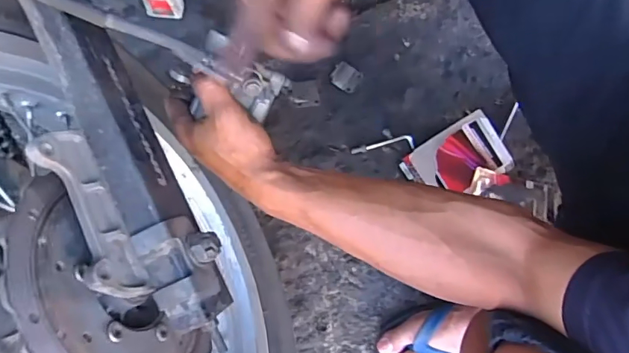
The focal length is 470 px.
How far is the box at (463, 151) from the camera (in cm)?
72.5
